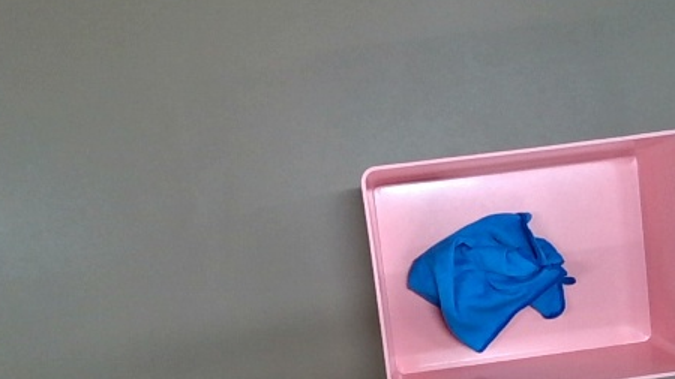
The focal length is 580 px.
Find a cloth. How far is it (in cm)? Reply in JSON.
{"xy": [494, 270], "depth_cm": 63.5}
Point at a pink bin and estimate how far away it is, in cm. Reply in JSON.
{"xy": [609, 199], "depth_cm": 65.7}
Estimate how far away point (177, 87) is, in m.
0.633
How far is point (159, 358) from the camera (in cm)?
66.4
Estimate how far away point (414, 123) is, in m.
0.644
